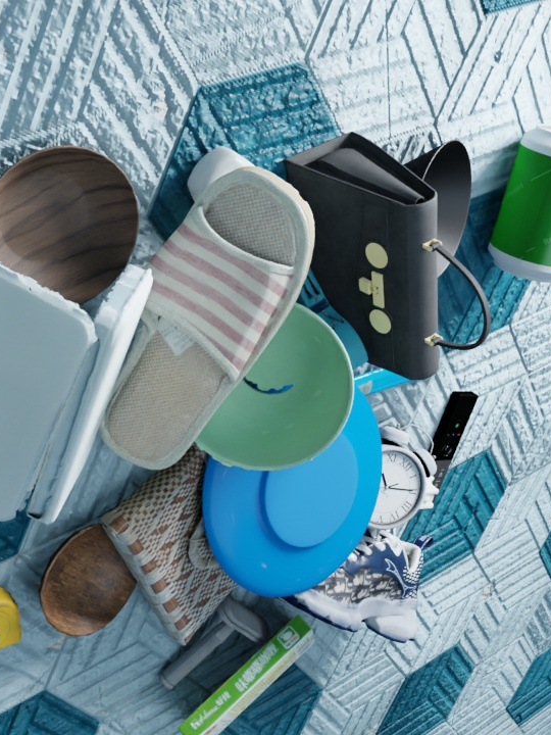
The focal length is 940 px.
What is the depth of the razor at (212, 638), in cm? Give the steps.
Edges: (242, 603), (167, 688)
True size across the view ≈ 11.8 cm
Size in pixels = √((242 - 167)² + (688 - 603)²) = 113 px
Depth = focal length · true size / size in pixels = 940 · 11.8 / 113 = 98.2 cm
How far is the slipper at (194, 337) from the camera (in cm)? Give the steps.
Edges: (291, 186), (106, 446)
True size across the view ≈ 24.4 cm
Size in pixels = √((291 - 106)² + (446 - 186)²) = 319 px
Depth = focal length · true size / size in pixels = 940 · 24.4 / 319 = 71.9 cm
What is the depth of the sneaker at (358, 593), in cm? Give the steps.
Edges: (284, 598), (417, 598)
True size across the view ≈ 14.6 cm
Size in pixels = 417 - 284 = 133 px
Depth = focal length · true size / size in pixels = 940 · 14.6 / 133 = 103.2 cm
